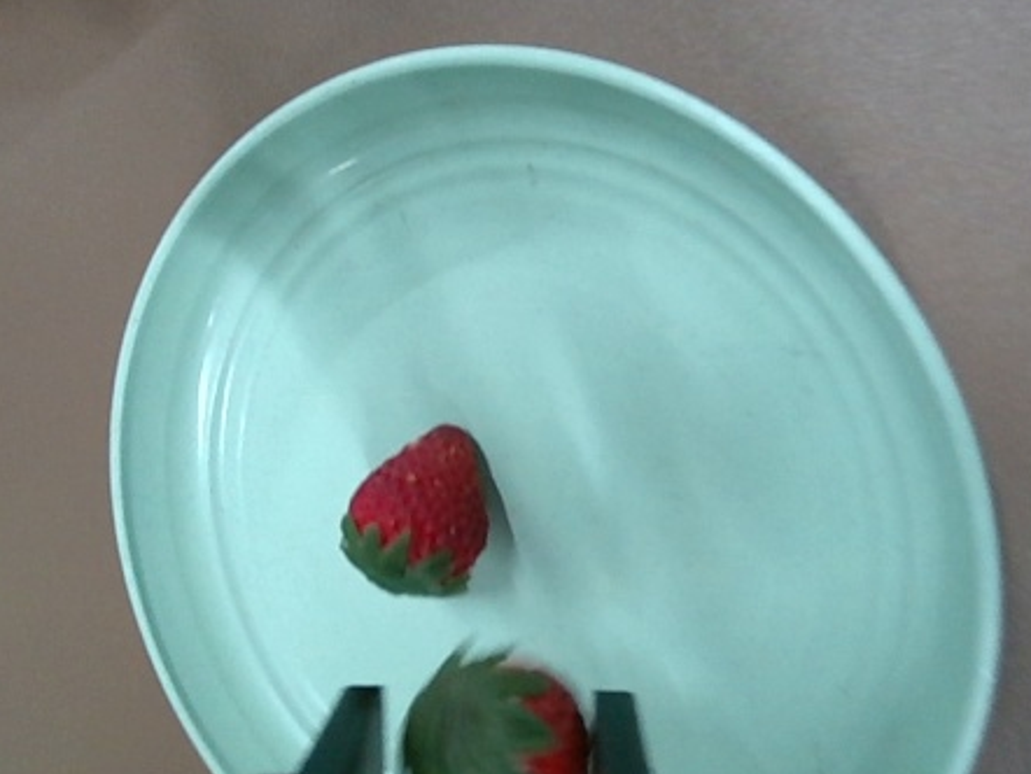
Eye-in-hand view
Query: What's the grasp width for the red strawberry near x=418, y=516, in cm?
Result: I'd put it at 3cm.
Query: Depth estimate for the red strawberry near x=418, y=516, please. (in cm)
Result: The red strawberry near x=418, y=516 sits about 18cm away.
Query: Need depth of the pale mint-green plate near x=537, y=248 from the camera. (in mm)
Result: The depth is 190mm.
